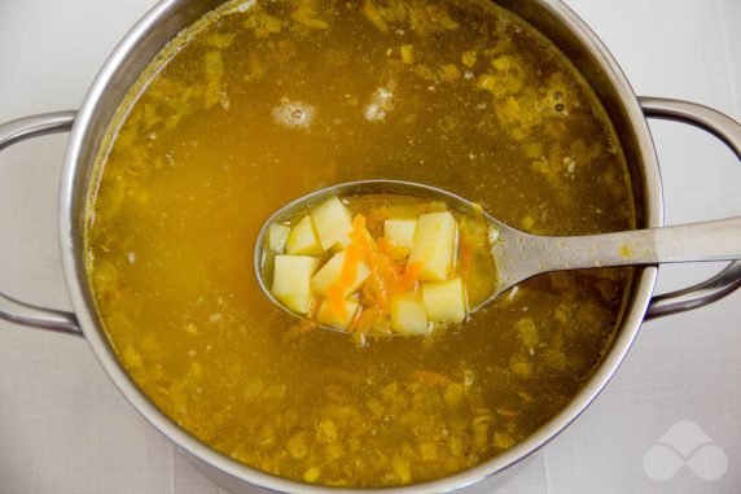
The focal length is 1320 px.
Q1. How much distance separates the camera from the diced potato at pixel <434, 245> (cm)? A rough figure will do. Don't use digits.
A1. forty-seven centimetres

